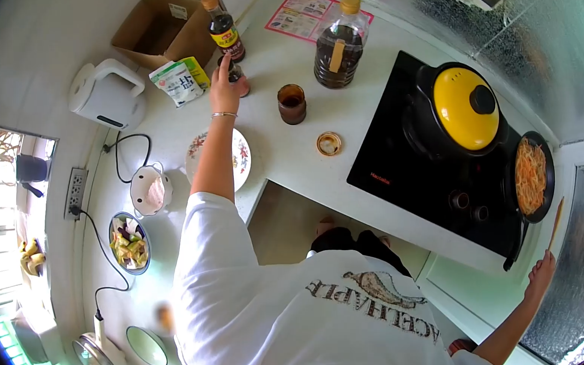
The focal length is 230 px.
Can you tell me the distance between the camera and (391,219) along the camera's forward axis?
0.525m

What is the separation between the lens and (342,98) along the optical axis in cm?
54.5

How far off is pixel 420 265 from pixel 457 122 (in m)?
1.166

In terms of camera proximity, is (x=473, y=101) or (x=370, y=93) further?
(x=370, y=93)

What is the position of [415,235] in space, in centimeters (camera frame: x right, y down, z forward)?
(31.0, 14.0, 51.9)

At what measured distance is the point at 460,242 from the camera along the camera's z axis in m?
0.511

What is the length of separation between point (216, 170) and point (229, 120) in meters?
0.116

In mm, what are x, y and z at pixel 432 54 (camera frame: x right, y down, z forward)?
(427, -393, 532)

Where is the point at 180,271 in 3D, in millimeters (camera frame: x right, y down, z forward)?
(-134, 107, 238)

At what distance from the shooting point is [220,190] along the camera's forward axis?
1.194ft

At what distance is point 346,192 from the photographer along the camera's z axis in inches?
21.09

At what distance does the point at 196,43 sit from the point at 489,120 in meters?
0.714

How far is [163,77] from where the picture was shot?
1.523 feet

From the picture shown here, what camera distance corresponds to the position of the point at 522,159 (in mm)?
406

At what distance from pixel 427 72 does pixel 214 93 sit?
0.428 meters

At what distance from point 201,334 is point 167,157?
529mm

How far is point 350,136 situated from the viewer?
0.537 m

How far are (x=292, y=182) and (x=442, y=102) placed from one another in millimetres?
377

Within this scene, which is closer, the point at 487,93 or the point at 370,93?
the point at 487,93

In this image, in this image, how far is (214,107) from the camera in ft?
1.441
